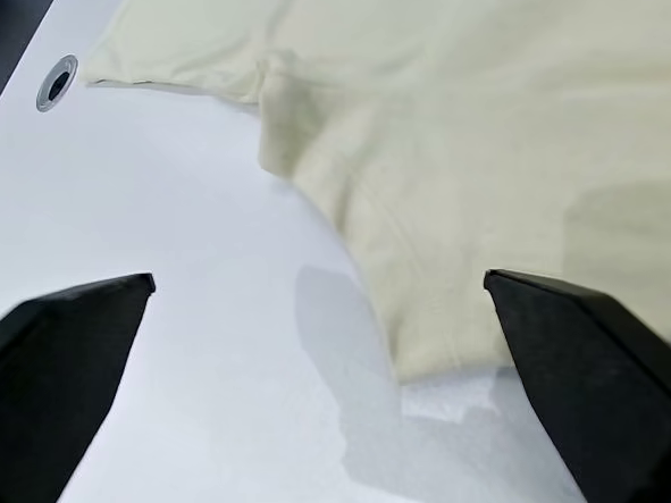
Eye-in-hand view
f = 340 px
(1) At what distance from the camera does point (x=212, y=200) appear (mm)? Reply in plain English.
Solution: Around 209 millimeters.
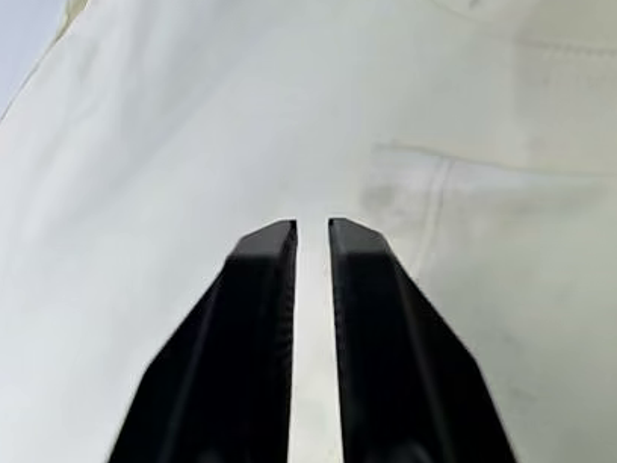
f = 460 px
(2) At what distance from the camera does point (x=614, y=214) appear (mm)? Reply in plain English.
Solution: Around 88 millimeters.
